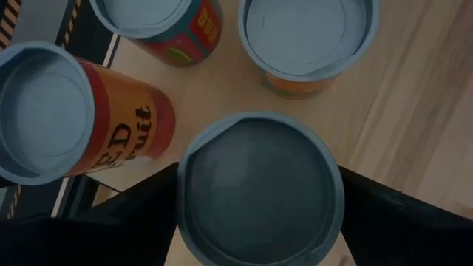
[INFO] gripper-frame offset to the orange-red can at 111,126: Left: 0.07 meters, up: 0.02 meters, forward: 0.01 meters.
